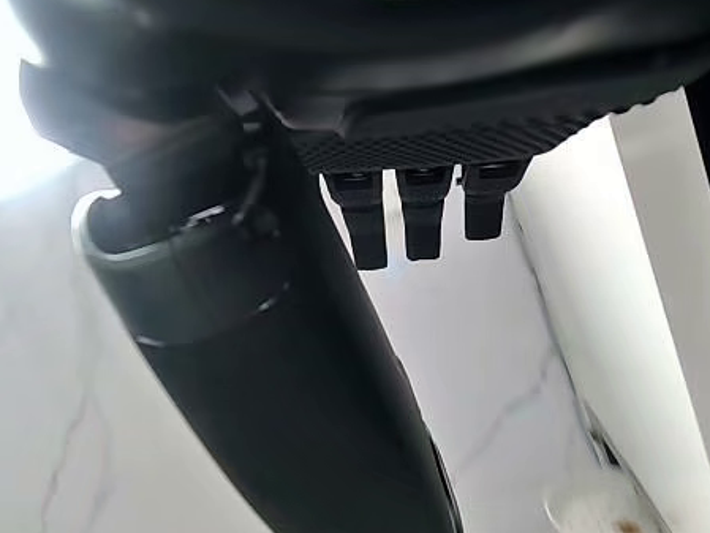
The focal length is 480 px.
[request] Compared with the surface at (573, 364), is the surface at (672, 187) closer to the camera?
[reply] yes
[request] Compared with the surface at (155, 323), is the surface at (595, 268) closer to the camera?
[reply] no
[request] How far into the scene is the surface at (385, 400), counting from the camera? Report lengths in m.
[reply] 0.068 metres
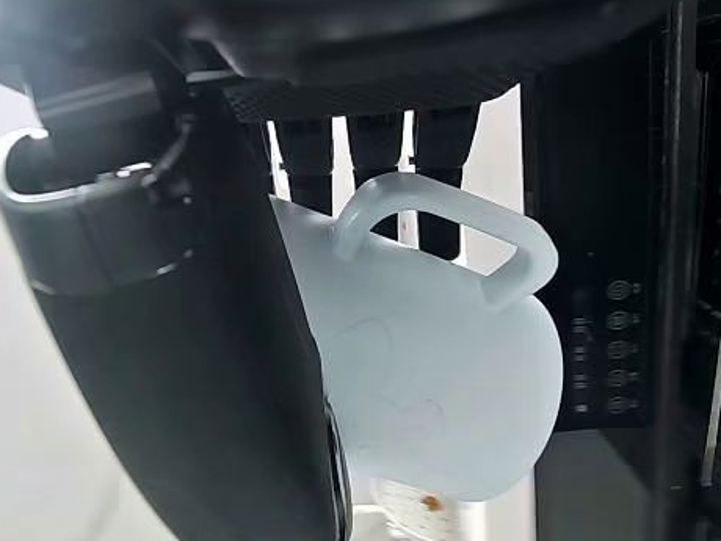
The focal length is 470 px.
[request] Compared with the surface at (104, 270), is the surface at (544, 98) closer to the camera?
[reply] no
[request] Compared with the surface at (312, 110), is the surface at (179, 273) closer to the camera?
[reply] yes
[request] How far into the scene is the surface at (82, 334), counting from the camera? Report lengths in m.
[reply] 0.060 metres
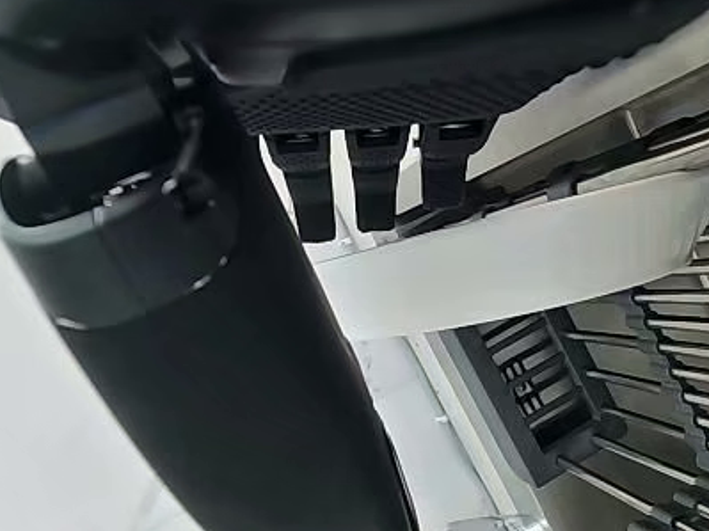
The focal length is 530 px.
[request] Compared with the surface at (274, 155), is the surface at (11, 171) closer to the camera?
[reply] yes
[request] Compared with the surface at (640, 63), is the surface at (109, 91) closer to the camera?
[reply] yes
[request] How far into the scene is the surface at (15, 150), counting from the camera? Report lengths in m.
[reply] 0.473 metres
